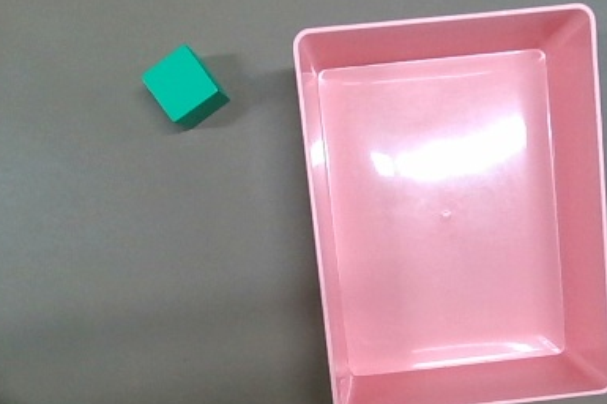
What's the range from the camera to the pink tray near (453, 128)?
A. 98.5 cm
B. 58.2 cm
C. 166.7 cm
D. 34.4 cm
B
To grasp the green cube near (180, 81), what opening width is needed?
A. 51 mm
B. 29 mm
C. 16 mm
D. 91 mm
A
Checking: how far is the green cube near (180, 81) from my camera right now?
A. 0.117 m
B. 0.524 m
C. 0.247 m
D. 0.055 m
B
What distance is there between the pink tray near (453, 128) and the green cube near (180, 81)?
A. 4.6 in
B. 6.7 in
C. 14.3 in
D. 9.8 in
D
